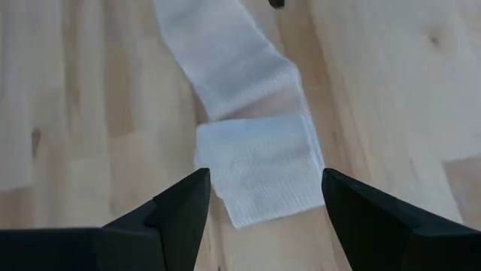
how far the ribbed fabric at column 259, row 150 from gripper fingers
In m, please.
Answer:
0.052
